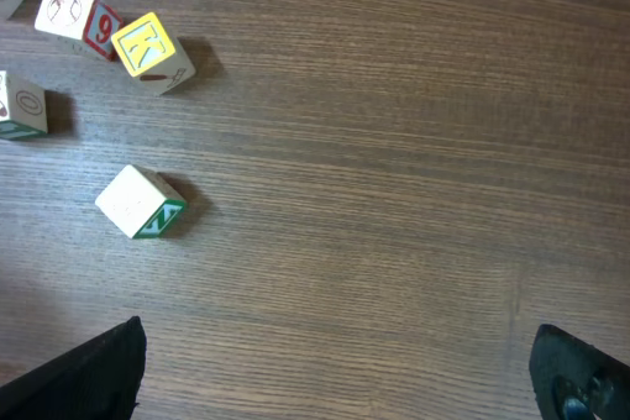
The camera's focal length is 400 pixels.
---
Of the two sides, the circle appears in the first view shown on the left.
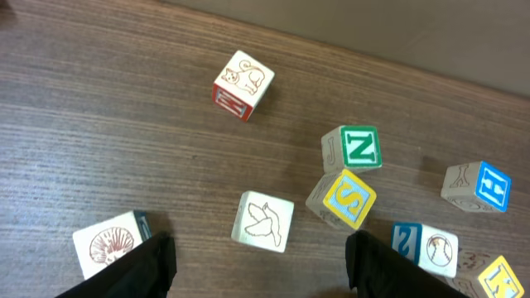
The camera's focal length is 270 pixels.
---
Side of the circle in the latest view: right.
